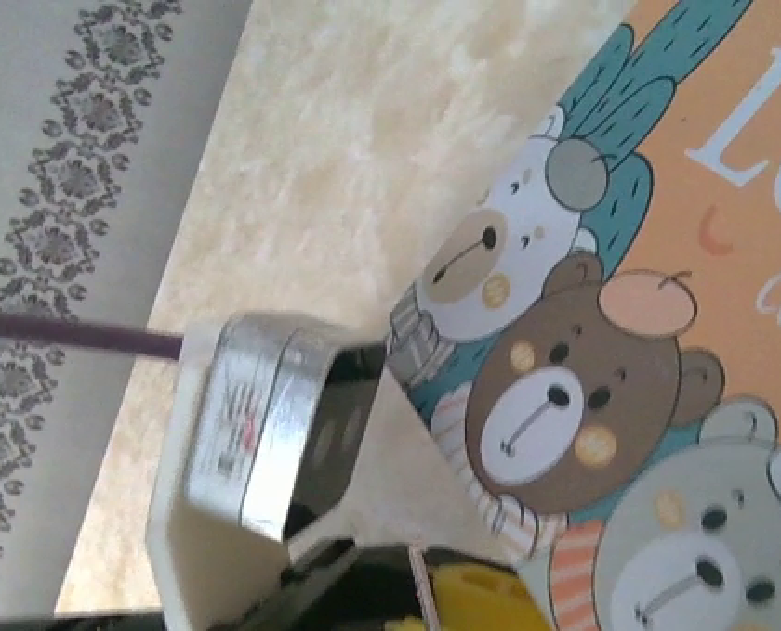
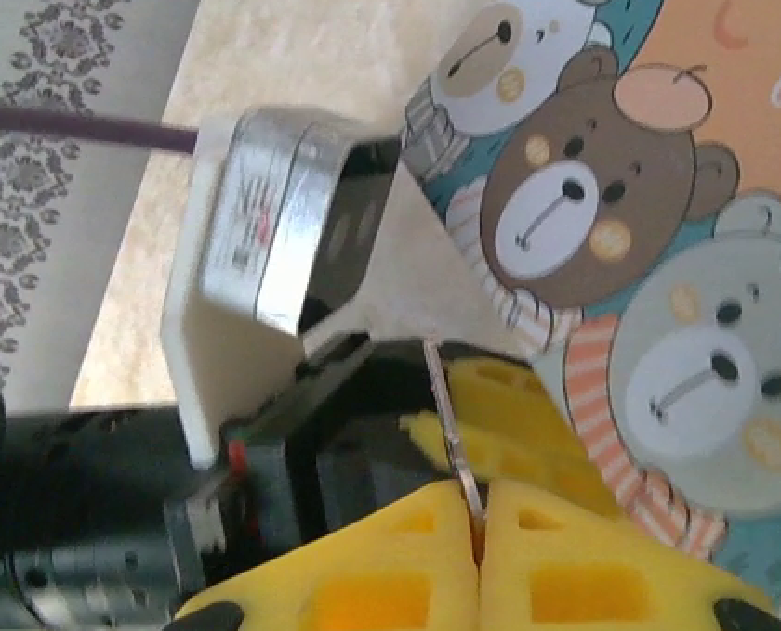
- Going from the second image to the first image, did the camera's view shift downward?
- no
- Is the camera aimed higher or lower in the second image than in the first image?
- lower
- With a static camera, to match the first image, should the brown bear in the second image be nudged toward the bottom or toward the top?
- toward the bottom
